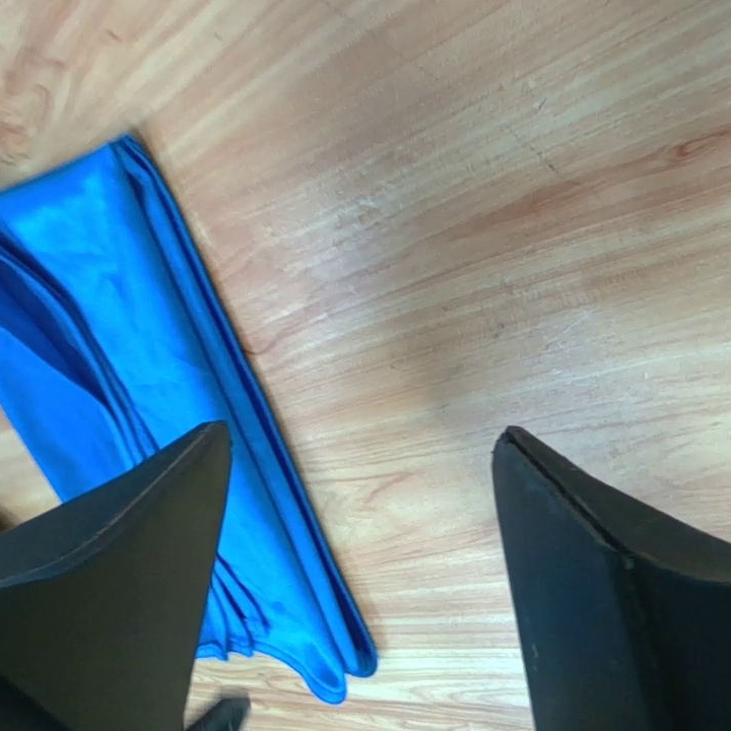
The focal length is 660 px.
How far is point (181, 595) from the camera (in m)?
0.11
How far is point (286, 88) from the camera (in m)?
0.18
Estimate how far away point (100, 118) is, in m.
0.22
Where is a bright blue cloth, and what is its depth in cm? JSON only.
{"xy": [55, 277], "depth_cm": 25.8}
